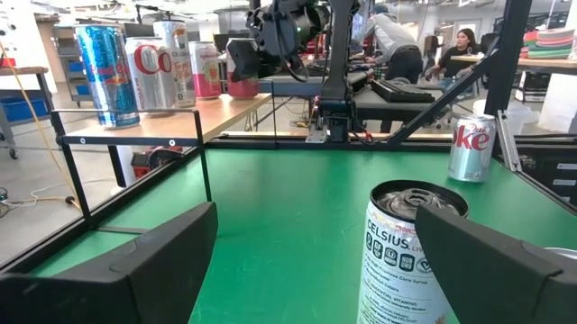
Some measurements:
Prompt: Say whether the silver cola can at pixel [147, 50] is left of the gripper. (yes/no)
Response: Yes.

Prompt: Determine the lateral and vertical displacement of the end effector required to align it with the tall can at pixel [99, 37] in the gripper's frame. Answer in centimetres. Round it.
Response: 25 cm left; 8 cm up.

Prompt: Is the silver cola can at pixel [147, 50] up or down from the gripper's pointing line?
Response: Up.

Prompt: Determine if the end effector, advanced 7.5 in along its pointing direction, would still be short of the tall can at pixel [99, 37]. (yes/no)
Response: Yes.

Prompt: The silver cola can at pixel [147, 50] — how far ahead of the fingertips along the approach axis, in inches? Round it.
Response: 15 in.

